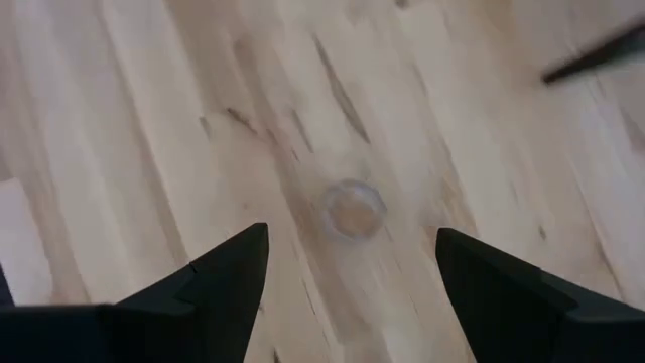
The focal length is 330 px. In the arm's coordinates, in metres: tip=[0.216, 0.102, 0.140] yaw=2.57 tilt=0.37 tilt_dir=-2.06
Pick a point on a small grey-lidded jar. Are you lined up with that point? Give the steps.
Small grey-lidded jar: at (352, 210)
Spot straight below the gripper: (343, 210)
Gap right in the picture ≈ 0.007 m
Gap up in the picture ≈ 0.000 m
Picture right, in the arm's axes = (cos(yaw), sin(yaw)) = (cos(2.57), sin(2.57)) = (-0.841, 0.541)
Picture up, in the arm's axes = (-sin(yaw), cos(yaw)) = (-0.541, -0.841)
Move = gap right × picture right + gap up × picture up = 0.007 × (-0.841, 0.541) + 0.000 × (-0.541, -0.841) = (-0.006, 0.004) m
New position = tip + move = (0.216, 0.102) + (-0.006, 0.004) = (0.210, 0.106) m
Distance to move = √((-0.006)² + 0.004²) = 0.007 m
Lined up (within 0.02 m)? 0.007 < 0.02, so yes
